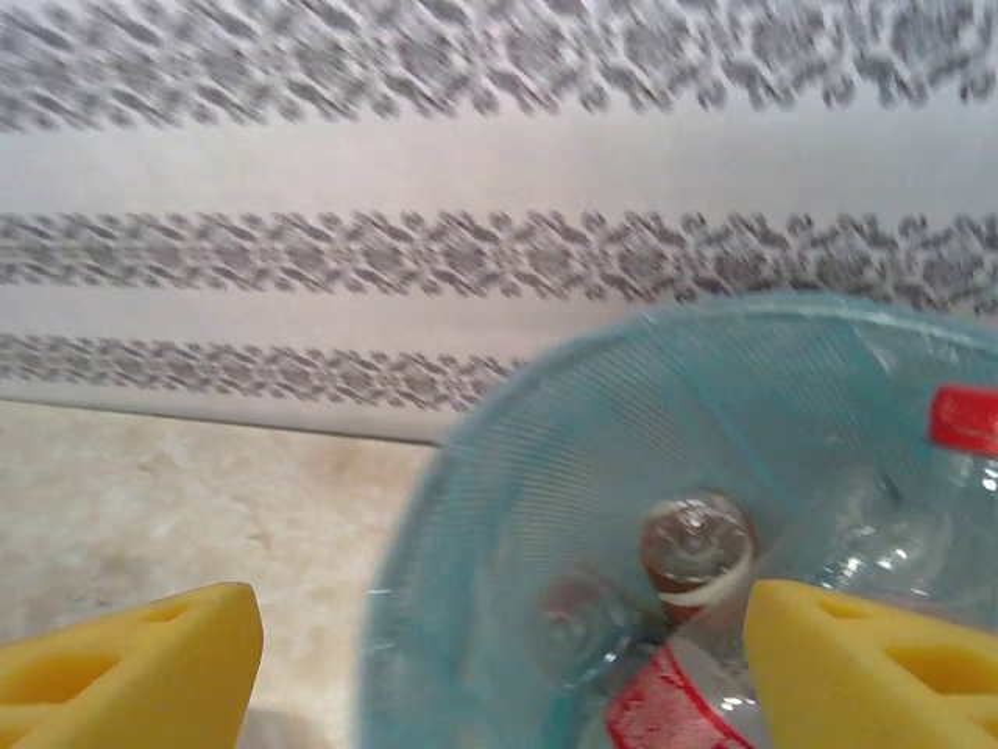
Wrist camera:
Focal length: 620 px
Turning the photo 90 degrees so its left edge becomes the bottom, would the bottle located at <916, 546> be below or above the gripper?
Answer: above
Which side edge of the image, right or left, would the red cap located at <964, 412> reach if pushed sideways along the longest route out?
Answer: left
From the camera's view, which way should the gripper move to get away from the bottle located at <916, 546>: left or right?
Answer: left
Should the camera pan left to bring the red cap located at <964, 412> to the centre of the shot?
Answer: no
